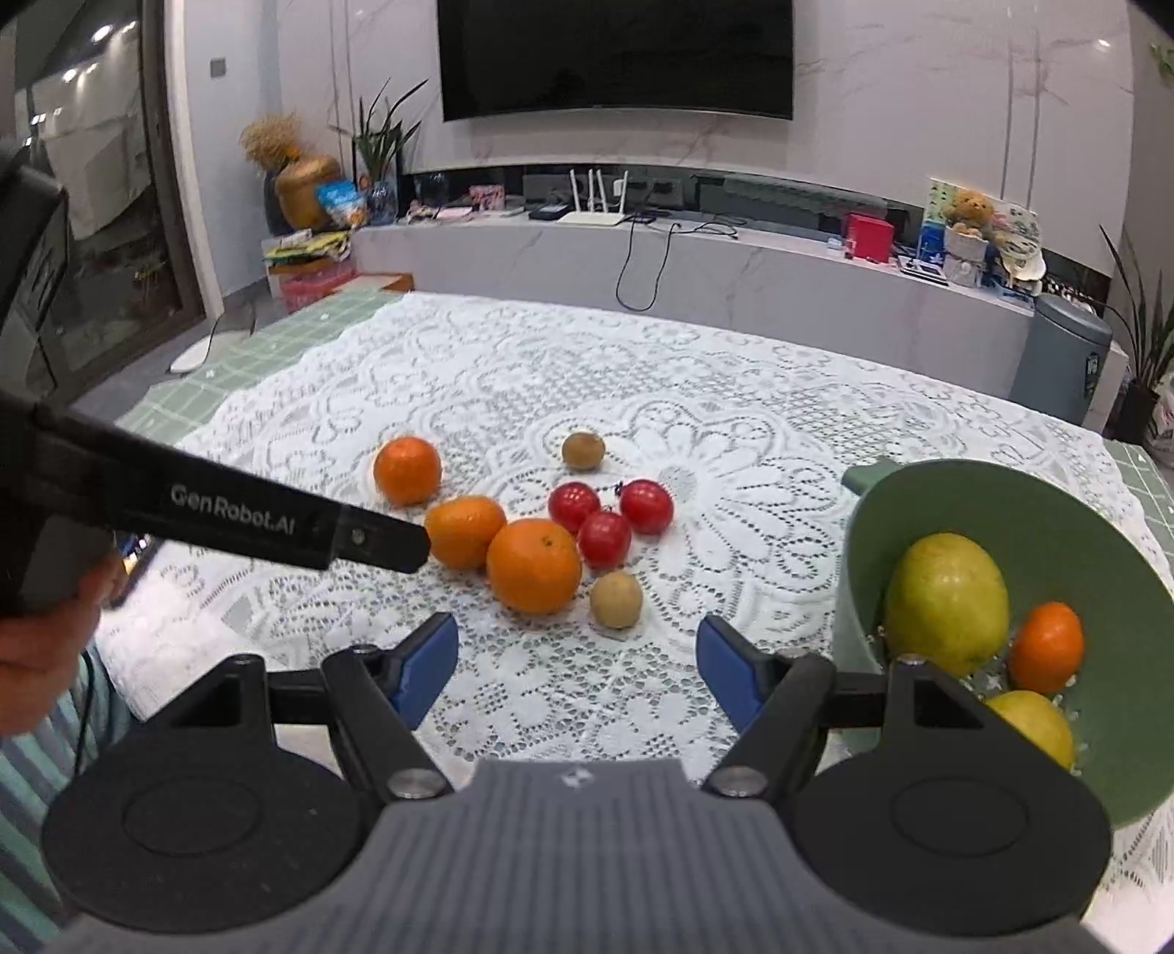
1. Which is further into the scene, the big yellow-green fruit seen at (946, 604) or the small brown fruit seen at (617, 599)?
The small brown fruit.
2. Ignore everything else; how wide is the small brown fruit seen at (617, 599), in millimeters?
~26 mm.
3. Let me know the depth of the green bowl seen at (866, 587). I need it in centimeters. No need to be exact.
~23 cm.
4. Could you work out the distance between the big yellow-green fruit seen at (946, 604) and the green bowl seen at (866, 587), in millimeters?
~41 mm.
